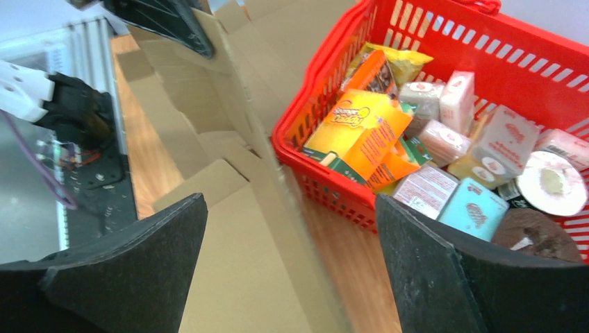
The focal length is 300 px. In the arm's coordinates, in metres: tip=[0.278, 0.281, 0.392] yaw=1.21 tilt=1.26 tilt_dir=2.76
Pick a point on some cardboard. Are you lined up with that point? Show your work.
Cardboard: at (262, 288)
Where the gripper would land, going straight down: (280, 258)
Gap right in the picture ≈ -0.028 m
Gap up in the picture ≈ -0.046 m
Picture right, in the arm's axes = (cos(yaw), sin(yaw)) = (cos(1.21), sin(1.21)) = (0.353, 0.936)
Picture up, in the arm's axes = (-sin(yaw), cos(yaw)) = (-0.936, 0.353)
Move = gap right × picture right + gap up × picture up = -0.028 × (0.353, 0.936) + (-0.046) × (-0.936, 0.353) = (0.033, -0.042) m
Goal = tip + move = (0.278, 0.281) + (0.033, -0.042) = (0.311, 0.239) m
Length of the move = √(0.033² + (-0.042)²) = 0.053 m
Lined up (within 0.02 m)? 0.053 ≥ 0.02, so no
